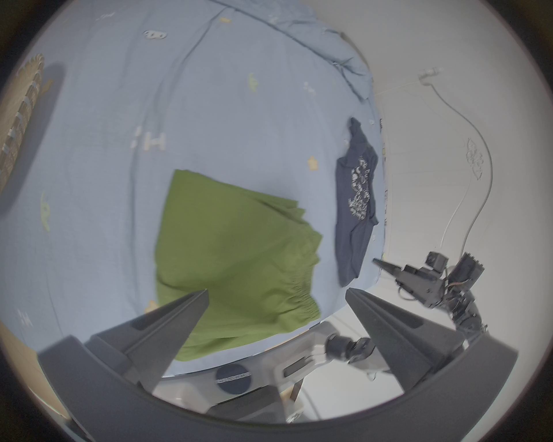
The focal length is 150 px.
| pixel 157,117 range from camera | 0.150 meters |
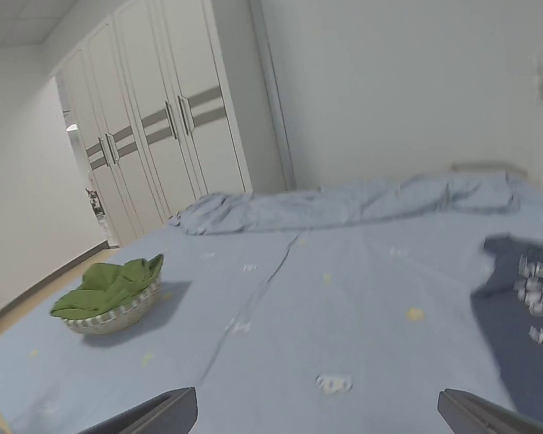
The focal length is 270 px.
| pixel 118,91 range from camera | 1.783 meters |
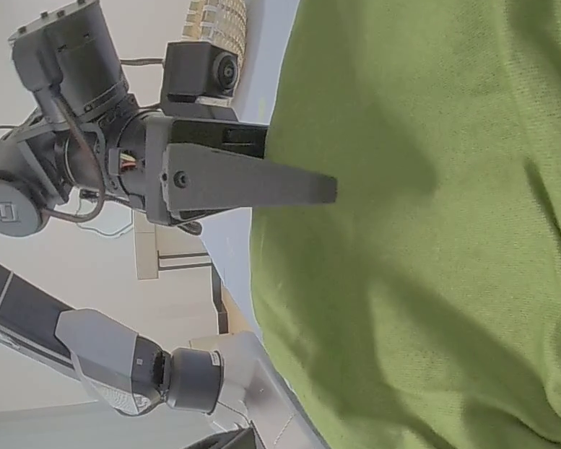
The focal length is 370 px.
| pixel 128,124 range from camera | 0.235 meters |
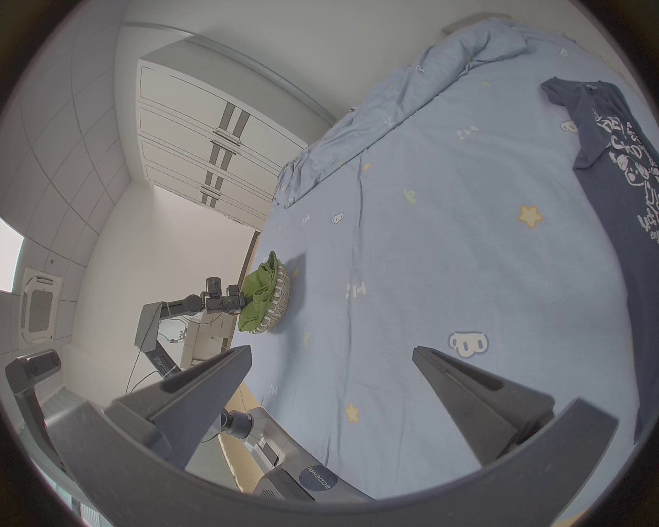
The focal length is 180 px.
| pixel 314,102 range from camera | 1.199 meters |
